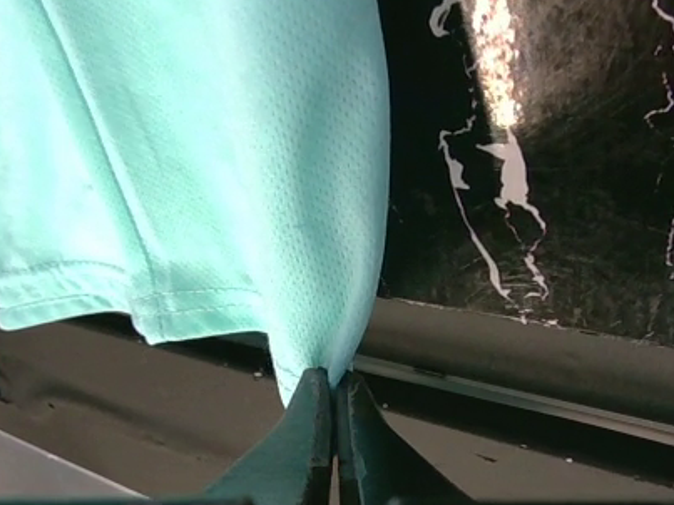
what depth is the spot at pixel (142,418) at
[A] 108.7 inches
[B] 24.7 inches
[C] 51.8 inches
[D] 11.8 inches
D

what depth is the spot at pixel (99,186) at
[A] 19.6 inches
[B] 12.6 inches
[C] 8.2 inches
C

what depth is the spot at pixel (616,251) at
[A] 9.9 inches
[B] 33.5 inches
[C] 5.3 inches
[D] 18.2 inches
C

